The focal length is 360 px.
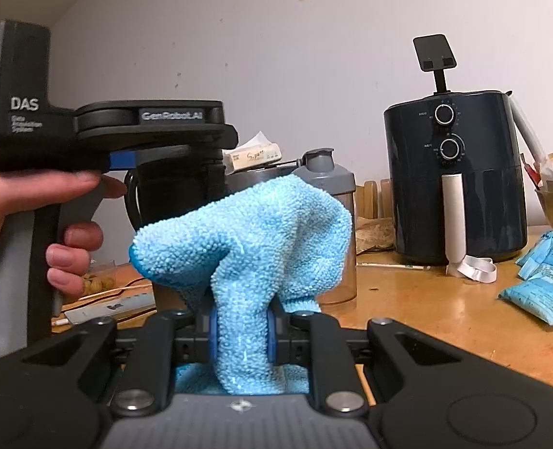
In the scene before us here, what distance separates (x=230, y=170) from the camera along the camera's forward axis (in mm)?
761

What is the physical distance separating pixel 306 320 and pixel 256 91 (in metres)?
1.242

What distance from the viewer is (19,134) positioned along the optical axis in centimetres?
13.6

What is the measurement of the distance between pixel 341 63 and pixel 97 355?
1.146m

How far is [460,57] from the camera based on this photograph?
2.808ft

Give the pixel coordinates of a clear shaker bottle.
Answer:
(333, 188)

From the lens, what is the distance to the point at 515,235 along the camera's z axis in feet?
1.720

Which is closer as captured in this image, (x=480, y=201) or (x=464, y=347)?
(x=464, y=347)

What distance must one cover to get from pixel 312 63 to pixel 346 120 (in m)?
0.229

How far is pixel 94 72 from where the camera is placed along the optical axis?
1.741m

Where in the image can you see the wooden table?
[458, 342]

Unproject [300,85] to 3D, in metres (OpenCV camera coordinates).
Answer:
(0.086, -0.461, 1.138)

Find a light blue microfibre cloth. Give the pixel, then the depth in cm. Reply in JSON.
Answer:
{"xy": [250, 241], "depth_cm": 10.3}

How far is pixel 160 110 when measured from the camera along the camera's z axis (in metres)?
0.187

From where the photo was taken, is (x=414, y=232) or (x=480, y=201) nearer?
(x=480, y=201)

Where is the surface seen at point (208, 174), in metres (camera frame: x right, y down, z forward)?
(-0.052, -0.038, 0.270)

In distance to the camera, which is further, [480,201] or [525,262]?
[480,201]

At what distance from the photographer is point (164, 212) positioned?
256 mm

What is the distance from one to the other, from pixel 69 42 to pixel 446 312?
2519mm

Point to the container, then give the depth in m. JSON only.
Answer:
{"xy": [173, 188], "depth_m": 0.254}

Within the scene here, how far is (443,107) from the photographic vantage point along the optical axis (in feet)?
1.697
